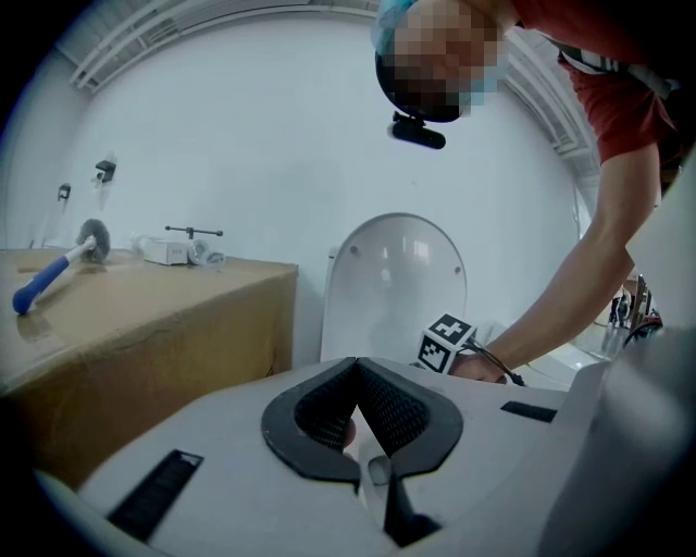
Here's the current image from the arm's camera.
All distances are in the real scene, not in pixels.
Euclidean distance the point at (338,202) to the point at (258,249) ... 31.8 cm
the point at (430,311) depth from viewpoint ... 37.3 cm
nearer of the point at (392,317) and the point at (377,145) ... the point at (392,317)
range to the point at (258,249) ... 50.8 cm
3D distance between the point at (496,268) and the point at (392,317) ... 74.9 cm
